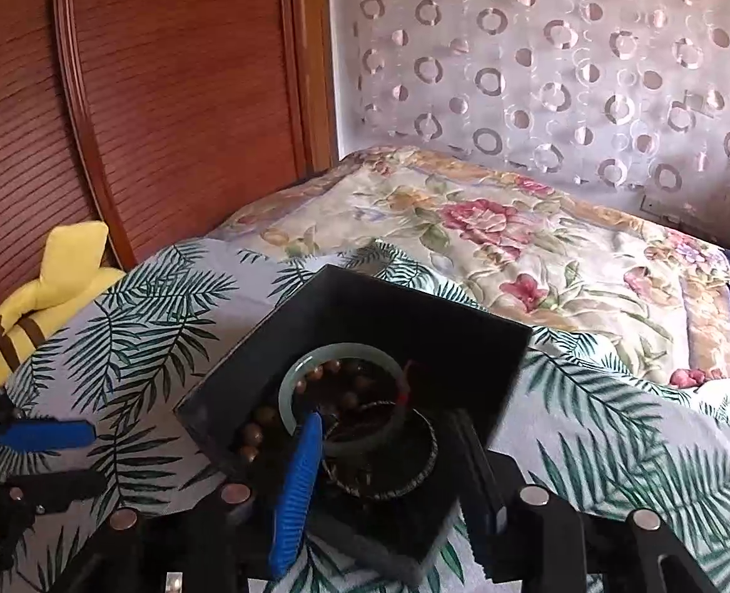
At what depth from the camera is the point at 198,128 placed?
2.936ft

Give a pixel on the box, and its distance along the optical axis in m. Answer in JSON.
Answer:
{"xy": [387, 318], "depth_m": 0.223}

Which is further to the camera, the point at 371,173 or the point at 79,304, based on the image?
the point at 371,173

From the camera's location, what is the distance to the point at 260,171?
1.15 m

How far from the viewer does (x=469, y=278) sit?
30.75 inches

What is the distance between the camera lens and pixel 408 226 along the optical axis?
0.96m

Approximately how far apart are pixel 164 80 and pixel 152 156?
0.20 m

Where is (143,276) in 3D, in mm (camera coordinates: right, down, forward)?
(-235, -25, 361)

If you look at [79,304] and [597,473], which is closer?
[597,473]

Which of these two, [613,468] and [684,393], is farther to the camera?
[684,393]

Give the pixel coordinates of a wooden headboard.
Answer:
(74, 92)

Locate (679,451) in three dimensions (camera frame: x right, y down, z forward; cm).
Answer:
(19.4, 9.2, 16.4)

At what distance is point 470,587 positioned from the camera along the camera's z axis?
13.3 centimetres

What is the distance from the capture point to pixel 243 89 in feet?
3.17

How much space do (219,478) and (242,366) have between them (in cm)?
6.7

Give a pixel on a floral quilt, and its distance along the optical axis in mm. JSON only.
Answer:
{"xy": [512, 243], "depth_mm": 897}

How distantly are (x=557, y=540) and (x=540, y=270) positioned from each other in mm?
834

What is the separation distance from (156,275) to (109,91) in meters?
0.63

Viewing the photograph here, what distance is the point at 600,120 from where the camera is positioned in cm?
143.0

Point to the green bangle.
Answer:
(324, 356)

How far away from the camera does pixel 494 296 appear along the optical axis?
728 mm
